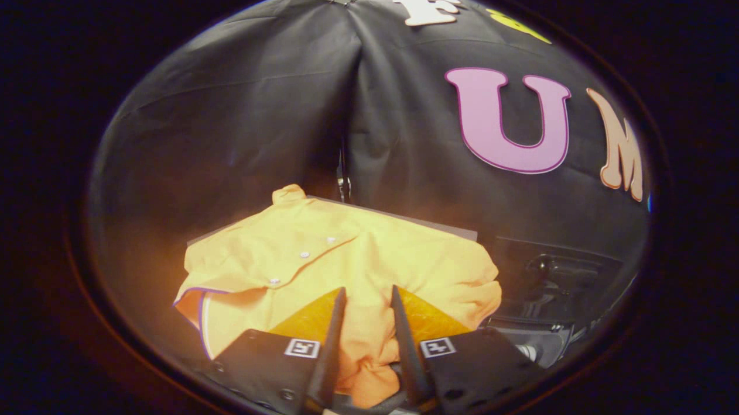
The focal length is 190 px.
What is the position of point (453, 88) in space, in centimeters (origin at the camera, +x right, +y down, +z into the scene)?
(19.9, -33.4, 34.3)

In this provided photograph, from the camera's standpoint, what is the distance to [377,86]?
418 mm

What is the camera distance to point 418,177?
504 millimetres

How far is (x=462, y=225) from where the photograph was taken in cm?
47.1

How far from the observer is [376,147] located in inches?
20.09

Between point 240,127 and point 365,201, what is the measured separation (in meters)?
0.436

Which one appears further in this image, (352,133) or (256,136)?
(352,133)

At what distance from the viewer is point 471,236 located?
246mm

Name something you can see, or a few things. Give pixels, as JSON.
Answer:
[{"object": "pale flat board", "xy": [445, 228]}, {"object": "shirt", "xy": [340, 255]}, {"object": "dark machine", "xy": [551, 284]}]

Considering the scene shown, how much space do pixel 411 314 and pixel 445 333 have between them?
2.7 centimetres

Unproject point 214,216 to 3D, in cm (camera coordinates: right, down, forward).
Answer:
(-34.7, 1.7, 32.4)

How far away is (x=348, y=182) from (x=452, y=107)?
15.44 inches

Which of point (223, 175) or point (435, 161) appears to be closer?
point (223, 175)

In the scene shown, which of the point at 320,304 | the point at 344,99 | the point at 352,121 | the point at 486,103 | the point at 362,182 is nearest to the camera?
the point at 320,304

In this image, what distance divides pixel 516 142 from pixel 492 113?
9.1cm

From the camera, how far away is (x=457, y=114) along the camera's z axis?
37.0cm

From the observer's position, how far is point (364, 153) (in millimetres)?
527

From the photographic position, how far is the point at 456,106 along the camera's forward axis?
36.2cm
